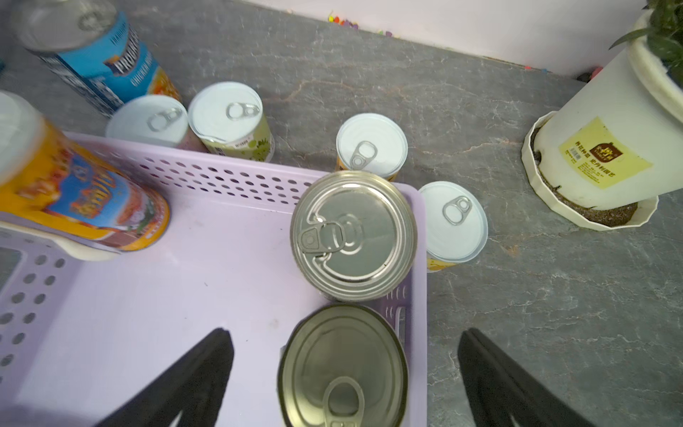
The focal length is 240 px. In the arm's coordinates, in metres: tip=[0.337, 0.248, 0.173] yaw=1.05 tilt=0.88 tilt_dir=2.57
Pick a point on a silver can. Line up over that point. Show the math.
Silver can: pixel (342, 370)
Going straight down, the gripper lands at: (339, 336)
Gap right in the image ≈ 0.002 m
Gap up in the image ≈ -0.016 m
Image right, in the arm's axes = (cos(yaw), sin(yaw)) = (cos(1.05), sin(1.05)) = (0.498, 0.867)
Image up, in the arm's axes = (-sin(yaw), cos(yaw)) = (-0.867, 0.498)
Move = gap right × image right + gap up × image up = 0.002 × (0.498, 0.867) + (-0.016) × (-0.867, 0.498) = (0.015, -0.006) m
Goal = tip + move = (0.337, 0.248) + (0.015, -0.006) = (0.352, 0.242) m
Length of the move = √(0.015² + (-0.006)²) = 0.016 m
Lined up before the move (within 0.02 m)? 0.016 < 0.02, so yes
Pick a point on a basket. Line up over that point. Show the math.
Basket: pixel (167, 295)
Going straight down, the gripper lands at: (339, 336)
Gap right in the image ≈ -0.167 m
Gap up in the image ≈ 0.028 m
Image right, in the arm's axes = (cos(yaw), sin(yaw)) = (cos(1.05), sin(1.05)) = (0.498, 0.867)
Image up, in the arm's axes = (-sin(yaw), cos(yaw)) = (-0.867, 0.498)
Move = gap right × image right + gap up × image up = -0.167 × (0.498, 0.867) + 0.028 × (-0.867, 0.498) = (-0.107, -0.131) m
Goal = tip + move = (0.337, 0.248) + (-0.107, -0.131) = (0.230, 0.117) m
Length of the move = √((-0.107)² + (-0.131)²) = 0.169 m
Lined up before the move (within 0.02 m)? 0.169 ≥ 0.02, so no
